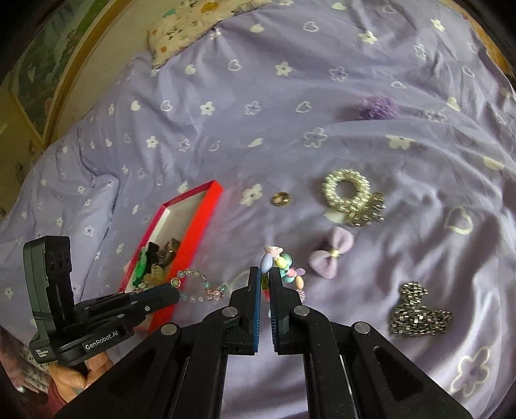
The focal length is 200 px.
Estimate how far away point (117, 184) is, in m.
0.723
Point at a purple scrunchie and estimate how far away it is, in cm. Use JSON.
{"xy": [377, 106], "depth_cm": 24.9}
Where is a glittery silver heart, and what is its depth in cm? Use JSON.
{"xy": [416, 311], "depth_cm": 10.8}
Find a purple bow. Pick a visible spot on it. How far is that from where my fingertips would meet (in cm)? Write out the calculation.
Where the fingertips would meet: at (263, 275), depth: about 12.9 cm
Purple bow: at (330, 258), depth: about 17.3 cm
Ahead = object depth - fingertip depth = 17.3 - 12.9 = 4.4 cm
Right of the fingertips: about 6.2 cm
Down from the fingertips: about -0.2 cm
Total distance = sqrt(ahead^2 + right^2 + down^2) = sqrt(4.4^2 + 6.2^2 + (-0.2)^2) = 7.6 cm
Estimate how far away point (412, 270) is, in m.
0.130
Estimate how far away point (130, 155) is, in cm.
61.3
